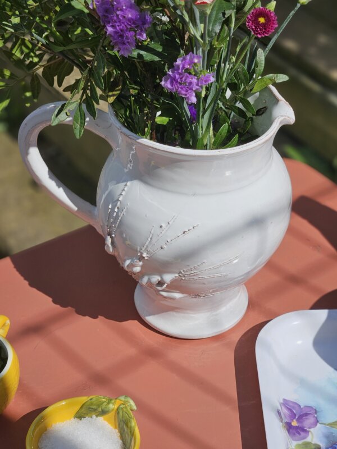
- Could a parallel gripper set to 9.8 centimetres close around the white ceramic pitcher seen at (x=182, y=215)?
- No.
- Estimate the camera's range to the pitcher foot base.
- 73.6 centimetres.
- How long is the pitcher foot base, as best you can tell?
- 8.7 centimetres.
- What distance separates the white ceramic pitcher seen at (x=182, y=215) from the camera?
- 63.9 centimetres.
- please estimate depth for the pitcher handle seen at (x=44, y=170)
- 70.7 centimetres.
